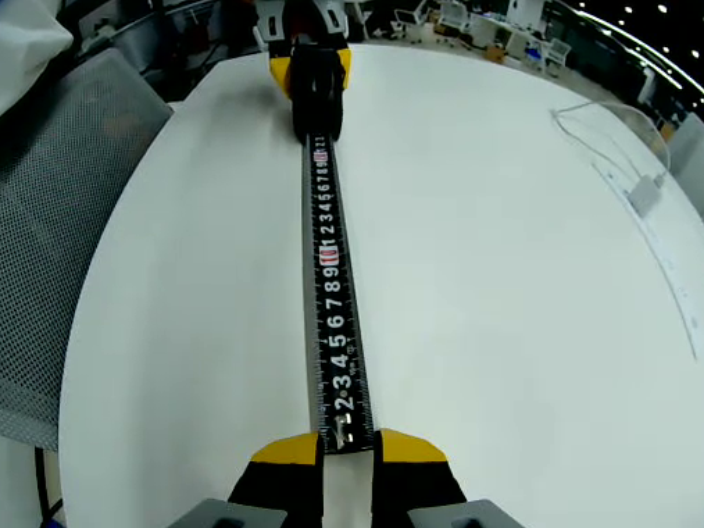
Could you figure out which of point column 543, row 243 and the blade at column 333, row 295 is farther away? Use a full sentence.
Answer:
Looking at point column 543, row 243 and the blade at column 333, row 295, the one further back is point column 543, row 243.
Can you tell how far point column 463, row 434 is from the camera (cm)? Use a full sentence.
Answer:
From the lens, point column 463, row 434 is about 12.5 cm away.
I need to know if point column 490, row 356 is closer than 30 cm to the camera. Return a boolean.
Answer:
true
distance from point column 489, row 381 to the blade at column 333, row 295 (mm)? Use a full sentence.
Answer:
The blade at column 333, row 295 lies at a distance from point column 489, row 381 of about 99 mm.
